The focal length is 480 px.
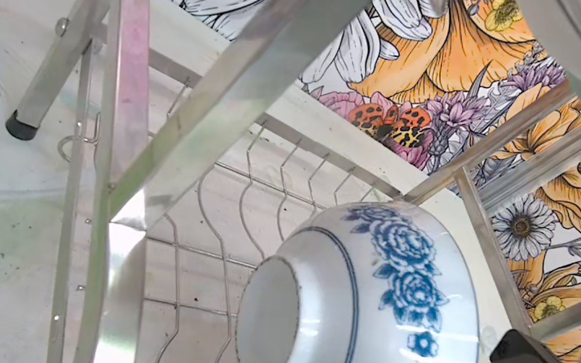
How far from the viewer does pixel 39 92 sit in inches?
12.17

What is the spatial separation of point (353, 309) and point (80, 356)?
0.280ft

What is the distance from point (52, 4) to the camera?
41.4cm

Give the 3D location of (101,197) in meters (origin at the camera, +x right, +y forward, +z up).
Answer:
(-0.054, 0.152, -0.005)

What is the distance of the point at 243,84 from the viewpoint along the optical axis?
0.117 metres

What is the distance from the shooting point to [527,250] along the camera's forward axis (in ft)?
2.819

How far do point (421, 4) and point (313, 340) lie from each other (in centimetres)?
53.1

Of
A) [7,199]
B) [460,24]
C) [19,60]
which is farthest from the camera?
[460,24]

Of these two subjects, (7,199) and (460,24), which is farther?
(460,24)

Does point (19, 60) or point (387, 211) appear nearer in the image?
point (387, 211)

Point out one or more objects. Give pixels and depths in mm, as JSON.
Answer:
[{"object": "blue-and-white bowl", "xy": [348, 357], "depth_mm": 165}]

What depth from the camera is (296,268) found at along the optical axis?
181 mm

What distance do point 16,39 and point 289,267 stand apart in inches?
11.37

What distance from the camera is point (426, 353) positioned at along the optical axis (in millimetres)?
162

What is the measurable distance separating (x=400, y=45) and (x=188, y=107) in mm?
571

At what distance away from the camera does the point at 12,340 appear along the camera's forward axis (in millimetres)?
260

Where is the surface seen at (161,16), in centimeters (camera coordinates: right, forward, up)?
(-12.3, 51.7, 15.0)

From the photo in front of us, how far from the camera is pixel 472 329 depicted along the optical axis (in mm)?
170
